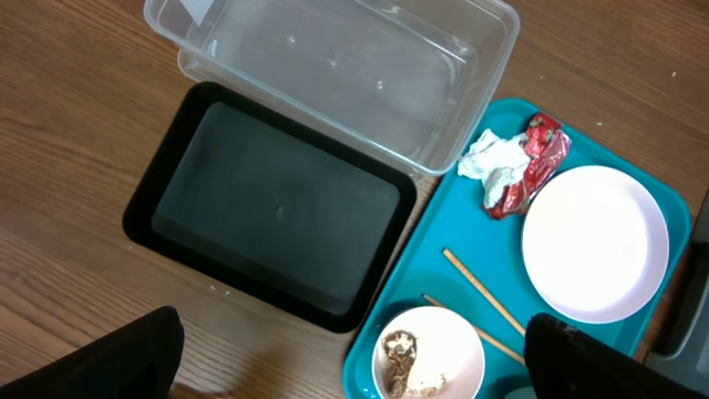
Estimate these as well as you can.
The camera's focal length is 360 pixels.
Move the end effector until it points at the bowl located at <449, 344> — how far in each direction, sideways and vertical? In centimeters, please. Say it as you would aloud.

Ten centimetres right, twenty-five centimetres down.

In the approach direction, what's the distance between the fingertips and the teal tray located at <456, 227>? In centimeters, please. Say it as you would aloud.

Thirty centimetres.

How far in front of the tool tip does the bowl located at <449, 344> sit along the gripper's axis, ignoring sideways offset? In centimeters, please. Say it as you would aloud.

Twenty-two centimetres.

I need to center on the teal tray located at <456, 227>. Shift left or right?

Right.

